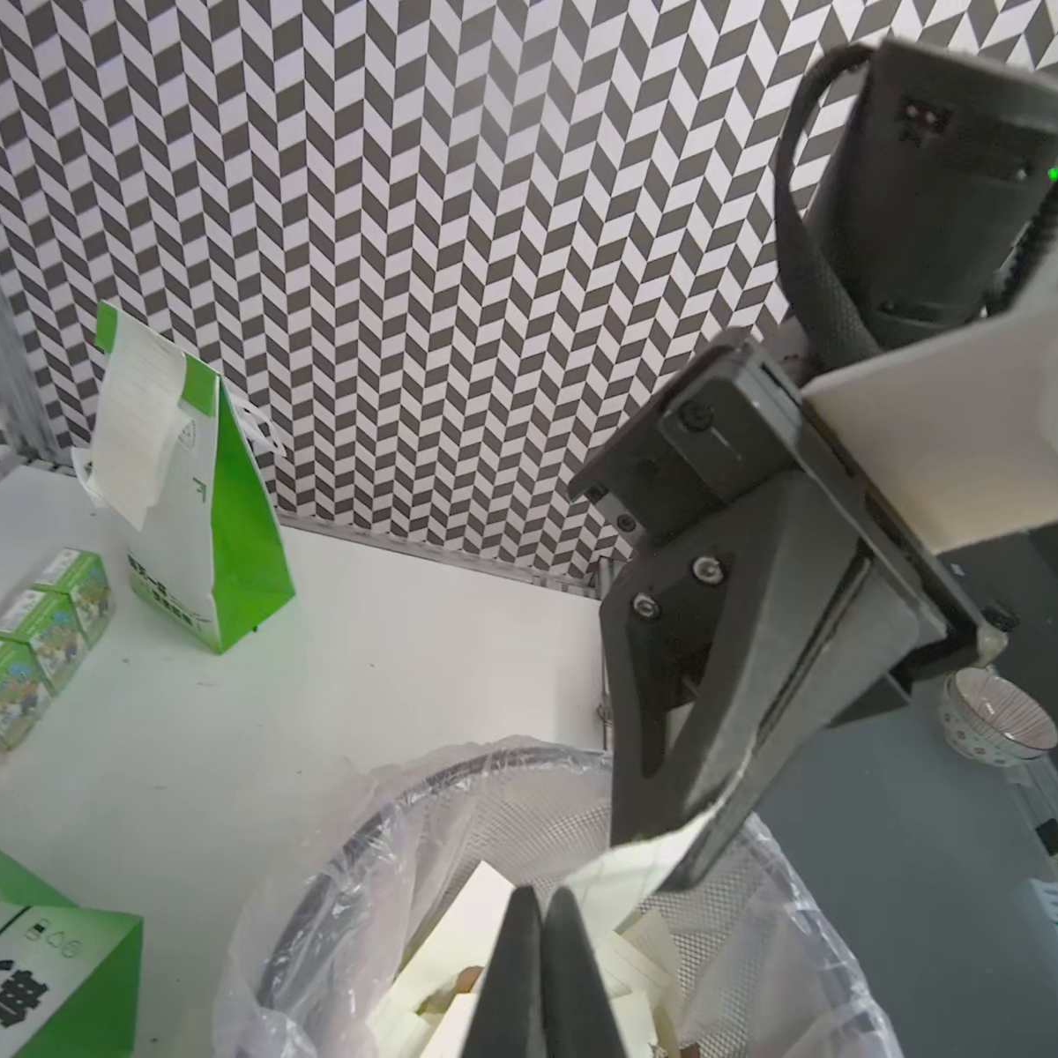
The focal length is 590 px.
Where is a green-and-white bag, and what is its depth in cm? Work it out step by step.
Pixel: (167, 468)
Endpoints: (96, 501), (248, 446)
Size in pixels = √((248 − 96)² + (501 − 446)²) = 162 px
Actual size ≈ 13.5 cm
Distance from the camera = focal length × actual size / size in pixels = 590 × 13.5 / 162 = 49.2 cm
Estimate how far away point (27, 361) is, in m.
0.64
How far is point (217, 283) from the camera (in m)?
0.59
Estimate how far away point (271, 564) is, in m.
0.57
